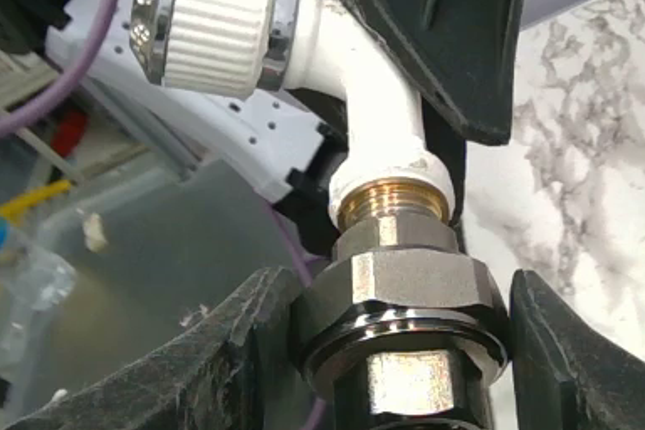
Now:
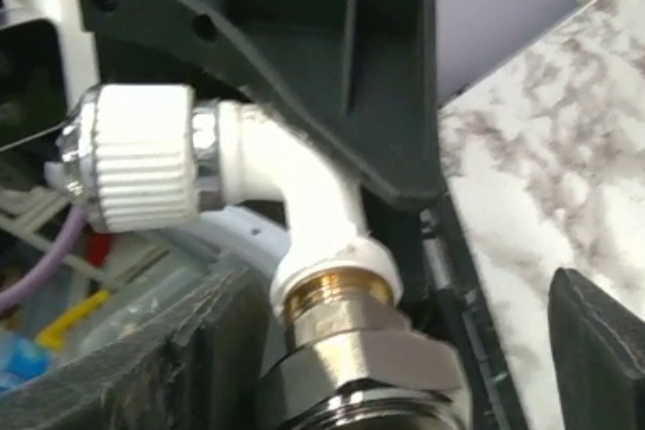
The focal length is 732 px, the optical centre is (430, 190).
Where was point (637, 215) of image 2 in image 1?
[633, 203]
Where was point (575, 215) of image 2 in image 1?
[571, 191]
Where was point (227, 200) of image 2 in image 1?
[285, 84]
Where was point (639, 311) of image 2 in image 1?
[615, 299]
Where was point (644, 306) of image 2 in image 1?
[624, 292]
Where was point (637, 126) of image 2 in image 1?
out of view
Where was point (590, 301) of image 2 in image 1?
on the gripper
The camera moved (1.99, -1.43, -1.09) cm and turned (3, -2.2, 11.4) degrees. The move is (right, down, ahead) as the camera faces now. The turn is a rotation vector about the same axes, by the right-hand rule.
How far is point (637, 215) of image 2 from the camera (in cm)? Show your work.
Same point in image 1: (633, 203)
Lens distortion: small
Without the rotation = (633, 203) rotated by (-3, 2.2, -11.4) degrees = (666, 198)
Shift in x = 666 - 637 = 29 px
Pixels from centre = 666 - 430 = 236 px
Depth = (focal length × move right - pixels from centre × move ahead) / shift = (732 × 1.99 - 236 × (-1.09)) / 29 = (1456.68 - (-257.24)) / 29 = 1713.92 / 29 = 59.1 cm
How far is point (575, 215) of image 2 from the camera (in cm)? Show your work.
Same point in image 1: (571, 191)
Lens distortion: small
Without the rotation = (571, 191) rotated by (-3, 2.2, -11.4) degrees = (601, 198)
Shift in x = 601 - 575 = 26 px
Pixels from centre = 601 - 430 = 171 px
Depth = (focal length × move right - pixels from centre × move ahead) / shift = (732 × 1.99 - 171 × (-1.09)) / 26 = (1456.68 - (-186.39)) / 26 = 1643.07 / 26 = 63.2 cm
